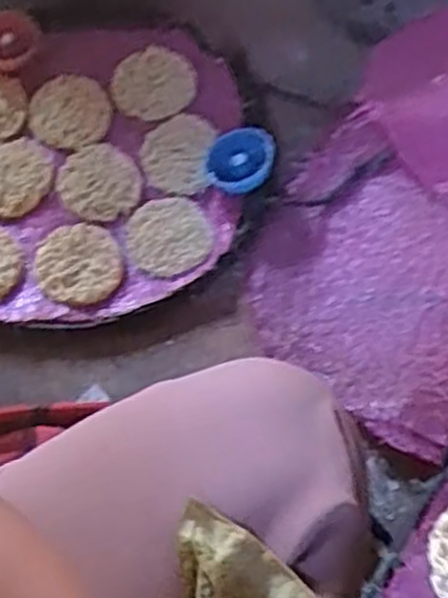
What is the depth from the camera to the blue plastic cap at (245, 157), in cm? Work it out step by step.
Opposite edges: (205, 161), (275, 161)
Actual size across the line of sight ≈ 6.2 cm
Size in pixels = 275 − 205 = 70 px
Focal length ≈ 810 px
Distance = focal length × actual size / size in pixels = 810 × 6.2 / 70 = 71.7 cm
